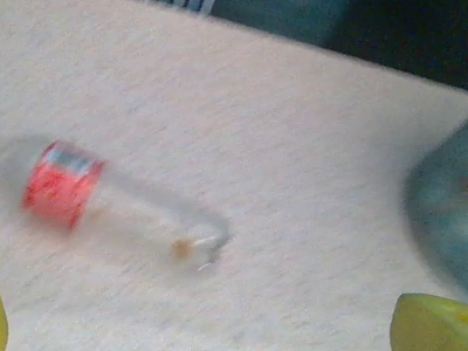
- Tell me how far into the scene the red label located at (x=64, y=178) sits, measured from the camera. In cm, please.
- about 34.9 cm
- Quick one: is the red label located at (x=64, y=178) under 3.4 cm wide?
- no
